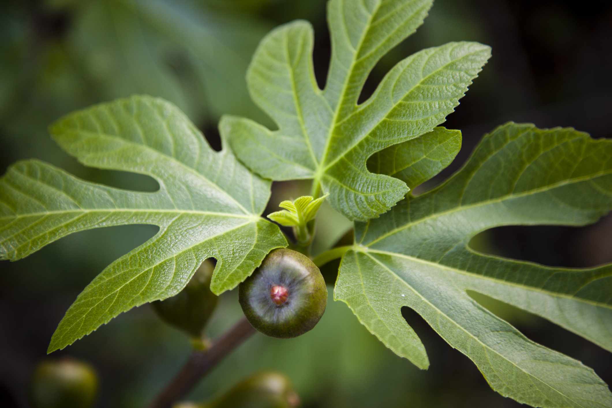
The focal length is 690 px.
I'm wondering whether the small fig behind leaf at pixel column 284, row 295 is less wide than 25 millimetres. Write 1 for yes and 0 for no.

0

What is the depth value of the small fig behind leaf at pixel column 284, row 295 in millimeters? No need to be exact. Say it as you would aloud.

Two hundred eighty-eight millimetres

